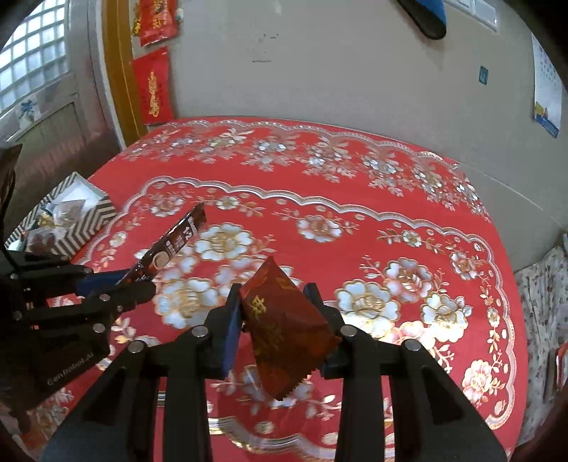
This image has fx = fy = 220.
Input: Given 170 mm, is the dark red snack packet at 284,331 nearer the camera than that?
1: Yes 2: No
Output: 1
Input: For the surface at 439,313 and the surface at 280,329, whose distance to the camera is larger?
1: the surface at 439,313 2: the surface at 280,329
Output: 1
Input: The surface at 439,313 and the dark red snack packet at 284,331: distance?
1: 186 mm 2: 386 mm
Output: 1
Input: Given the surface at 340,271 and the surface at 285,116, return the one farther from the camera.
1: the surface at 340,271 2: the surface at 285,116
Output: 2
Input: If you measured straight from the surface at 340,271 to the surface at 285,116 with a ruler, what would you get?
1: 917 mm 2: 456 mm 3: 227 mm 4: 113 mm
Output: 2
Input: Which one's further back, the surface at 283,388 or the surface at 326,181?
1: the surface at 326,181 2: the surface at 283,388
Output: 1
